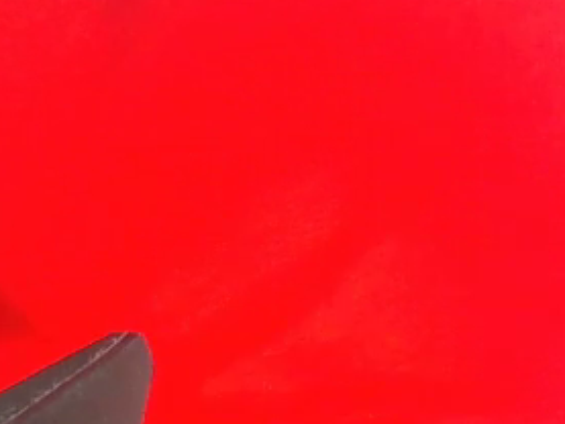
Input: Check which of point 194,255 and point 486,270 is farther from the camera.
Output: point 486,270
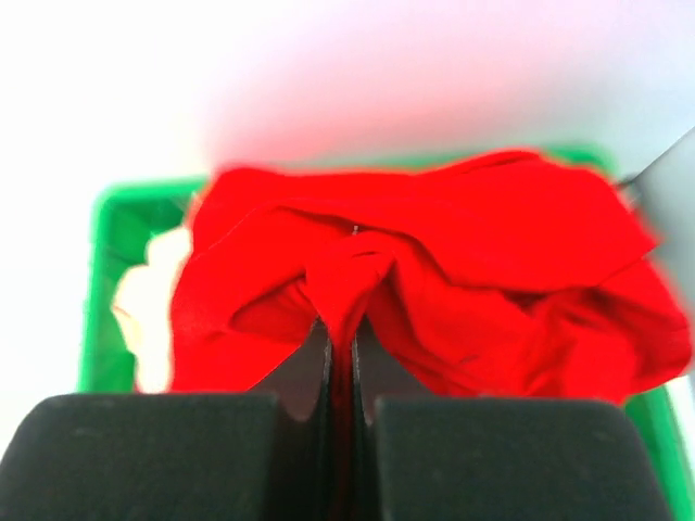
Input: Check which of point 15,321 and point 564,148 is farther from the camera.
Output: point 15,321
